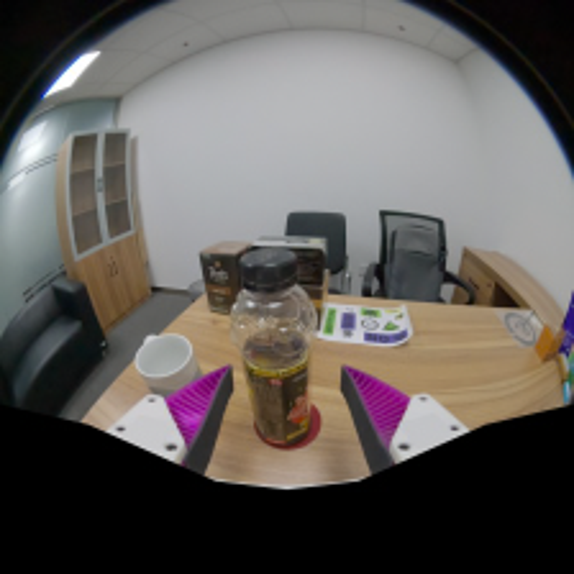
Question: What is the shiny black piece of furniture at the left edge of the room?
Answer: A black armchair or sofa

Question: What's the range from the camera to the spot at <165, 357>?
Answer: 29.7 cm

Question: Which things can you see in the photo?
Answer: There is a bottle, a red coaster, a white mug, dark boxes, a sheet of stickers, a table, office chairs, a sofa and a cabinet.

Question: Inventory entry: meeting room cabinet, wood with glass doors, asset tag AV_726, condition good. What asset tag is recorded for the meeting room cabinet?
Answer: The cabinet's asset tag is AV_726.

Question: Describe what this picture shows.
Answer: A gripper with purple-lined fingers reaches toward a partly filled plastic bottle on a wooden table in an office, with a white mug, boxes and chairs nearby.

